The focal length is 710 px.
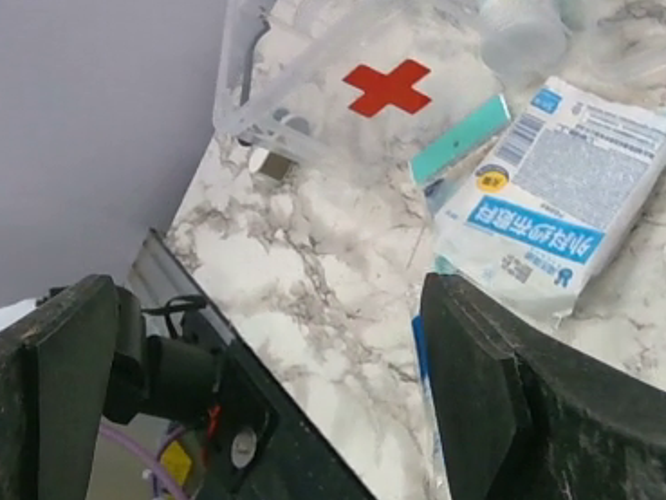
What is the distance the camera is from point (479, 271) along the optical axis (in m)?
0.367

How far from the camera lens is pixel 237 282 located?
0.629 meters

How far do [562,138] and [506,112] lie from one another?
2.51 inches

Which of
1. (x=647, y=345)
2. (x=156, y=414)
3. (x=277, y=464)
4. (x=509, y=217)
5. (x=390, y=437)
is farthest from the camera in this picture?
(x=156, y=414)

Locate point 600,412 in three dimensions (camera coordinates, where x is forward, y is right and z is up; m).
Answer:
(0.078, 0.028, -0.017)

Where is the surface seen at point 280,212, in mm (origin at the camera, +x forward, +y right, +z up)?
(607, -45, 33)

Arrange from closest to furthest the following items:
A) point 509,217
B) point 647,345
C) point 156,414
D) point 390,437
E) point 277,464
point 647,345 < point 509,217 < point 390,437 < point 277,464 < point 156,414

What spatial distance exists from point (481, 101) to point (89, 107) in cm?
46.9

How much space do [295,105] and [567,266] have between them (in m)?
0.181

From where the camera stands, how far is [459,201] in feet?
1.264

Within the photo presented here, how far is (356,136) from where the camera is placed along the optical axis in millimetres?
454

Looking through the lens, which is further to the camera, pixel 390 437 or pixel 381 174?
pixel 381 174

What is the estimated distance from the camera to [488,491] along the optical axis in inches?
4.18

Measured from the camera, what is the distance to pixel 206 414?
0.574 meters

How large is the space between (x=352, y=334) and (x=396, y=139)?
13.2cm

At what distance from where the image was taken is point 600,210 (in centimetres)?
33.2

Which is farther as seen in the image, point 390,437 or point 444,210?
point 390,437

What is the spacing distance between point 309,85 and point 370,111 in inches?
1.89

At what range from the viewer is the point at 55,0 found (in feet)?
2.258

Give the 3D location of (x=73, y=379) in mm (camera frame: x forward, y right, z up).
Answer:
(117, -43, -21)

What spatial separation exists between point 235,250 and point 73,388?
1.764ft

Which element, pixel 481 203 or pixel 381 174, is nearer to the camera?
pixel 481 203

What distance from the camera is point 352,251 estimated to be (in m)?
0.509
